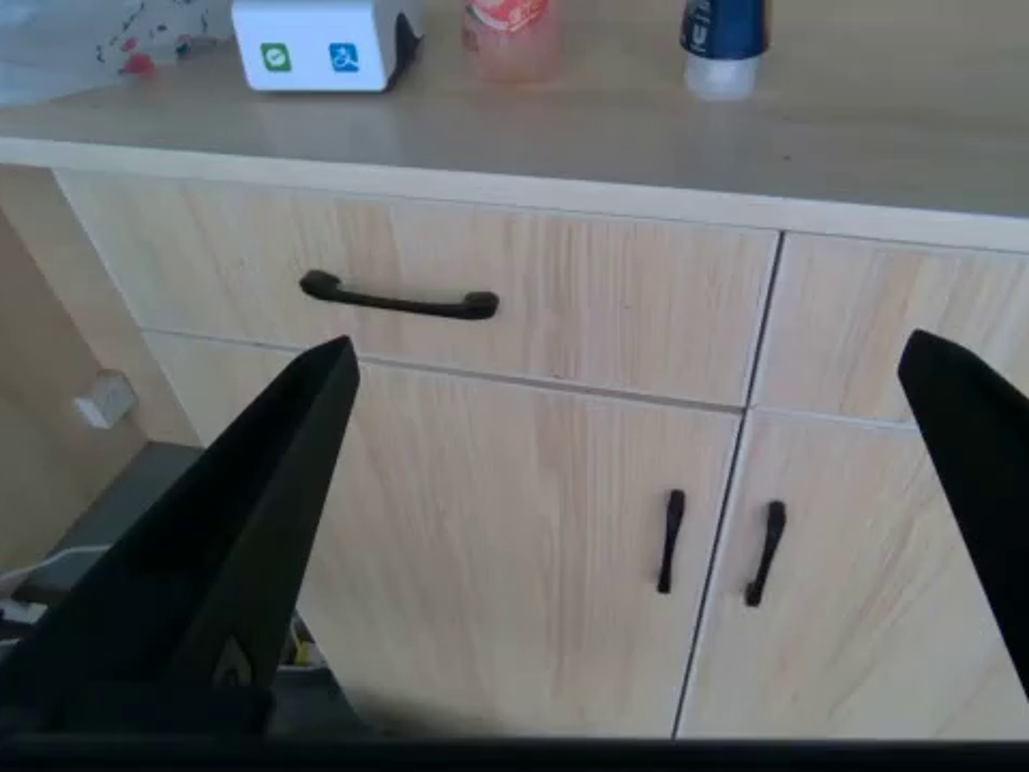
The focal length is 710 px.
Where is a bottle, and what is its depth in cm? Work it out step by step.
Position in the image: (506, 50)
Edge pixels: (464, 41), (560, 41)
Size in pixels = 560 - 464 = 96 px
Physical size ≈ 6.3 cm
Distance = focal length × physical size / size in pixels = 710 × 6.3 / 96 = 46.6 cm
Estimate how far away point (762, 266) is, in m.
0.37
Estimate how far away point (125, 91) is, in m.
0.47
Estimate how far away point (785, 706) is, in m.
0.77
